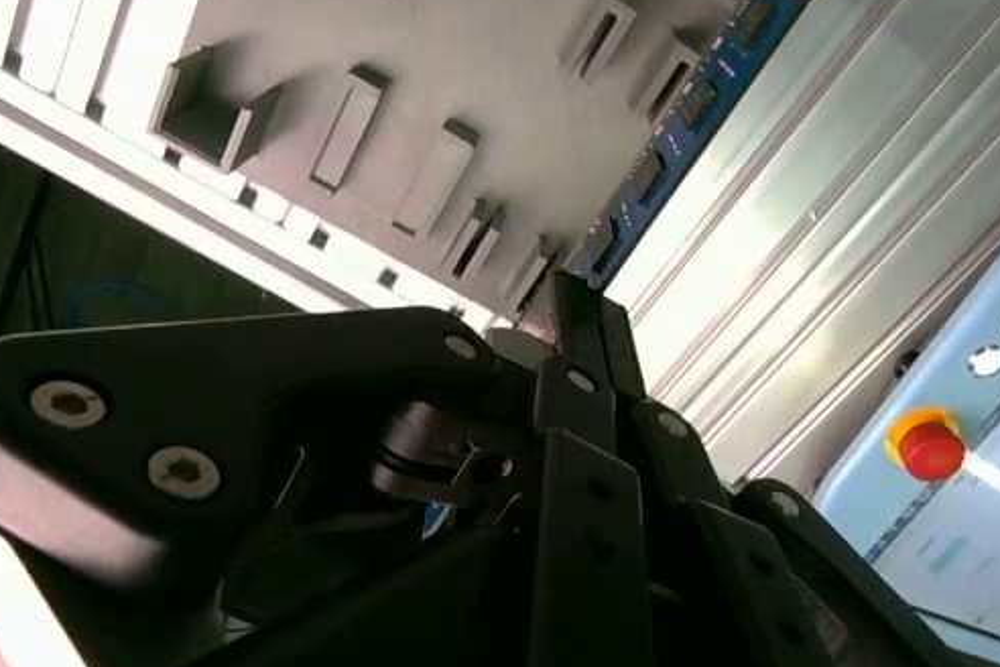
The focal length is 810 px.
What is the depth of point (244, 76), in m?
0.36
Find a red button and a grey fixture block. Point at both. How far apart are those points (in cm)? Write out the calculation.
Red button: pixel (931, 450), depth: about 38.9 cm
Grey fixture block: pixel (452, 149), depth: about 36.7 cm
Gap in the image plane: about 26.9 cm
Depth gap = 38.9 - 36.7 = 2.2 cm
Straight-line distance = sqrt(gap in the image plane^2 + depth gap^2) = sqrt(26.9^2 + 2.2^2) = 27.0 cm
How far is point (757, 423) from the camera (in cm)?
45.5
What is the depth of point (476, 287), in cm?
41.3
